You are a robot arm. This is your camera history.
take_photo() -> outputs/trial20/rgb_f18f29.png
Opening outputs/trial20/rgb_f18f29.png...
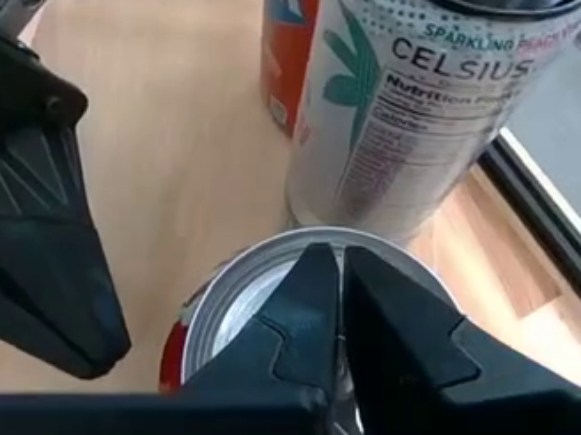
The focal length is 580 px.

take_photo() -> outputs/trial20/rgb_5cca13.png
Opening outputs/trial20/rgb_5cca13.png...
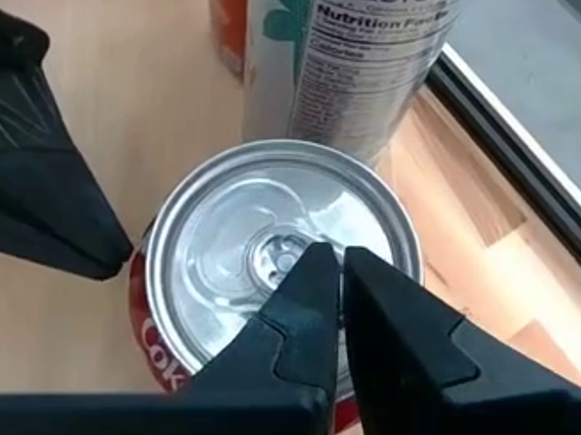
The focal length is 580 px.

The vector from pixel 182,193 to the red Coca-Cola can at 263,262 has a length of 2.3 centimeters.
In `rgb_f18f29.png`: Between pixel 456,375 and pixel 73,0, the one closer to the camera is pixel 456,375.
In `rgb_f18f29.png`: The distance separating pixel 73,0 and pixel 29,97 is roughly 16.8 centimeters.
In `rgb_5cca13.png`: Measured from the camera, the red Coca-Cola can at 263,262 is 11.6 centimeters away.
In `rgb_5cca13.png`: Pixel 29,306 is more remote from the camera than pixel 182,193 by 10.4 centimeters.
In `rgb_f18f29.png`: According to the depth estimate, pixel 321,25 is 13.0 centimeters from the camera.
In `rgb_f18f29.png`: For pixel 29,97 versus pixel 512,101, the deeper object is pixel 29,97.
